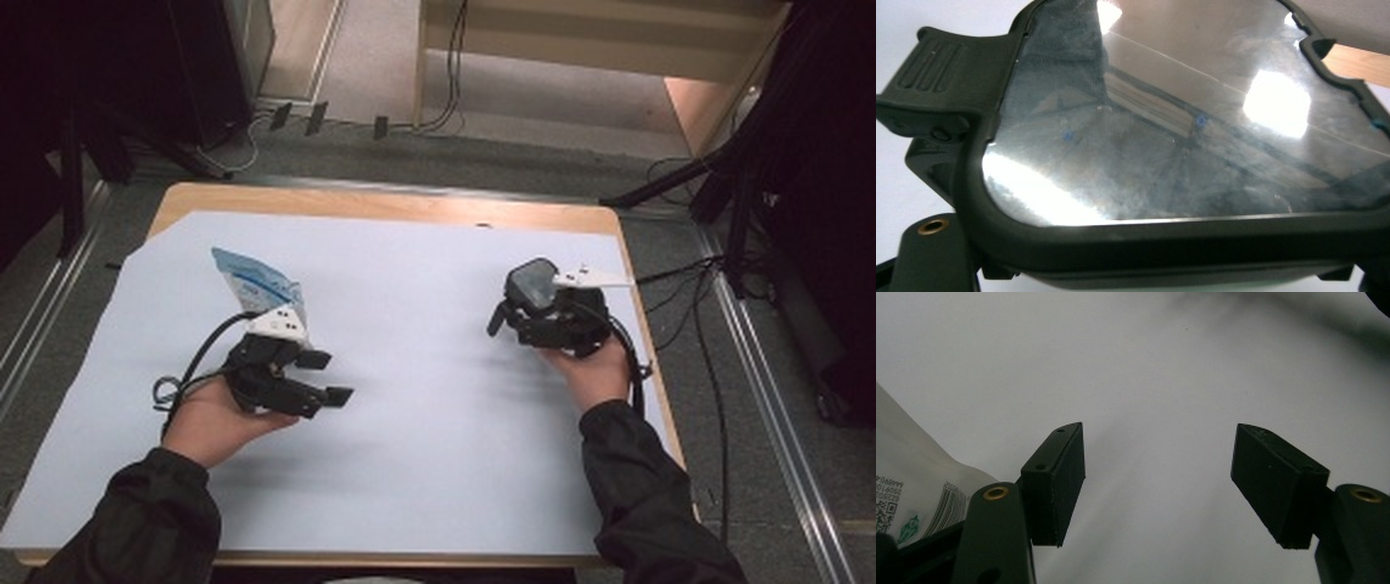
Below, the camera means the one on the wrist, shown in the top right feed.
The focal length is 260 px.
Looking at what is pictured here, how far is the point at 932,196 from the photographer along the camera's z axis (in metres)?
0.172

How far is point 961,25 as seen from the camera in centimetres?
30.1

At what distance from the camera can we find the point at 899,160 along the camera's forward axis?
191 millimetres

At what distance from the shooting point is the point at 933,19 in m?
0.312

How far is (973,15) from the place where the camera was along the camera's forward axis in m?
0.314

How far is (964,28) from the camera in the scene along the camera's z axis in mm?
296
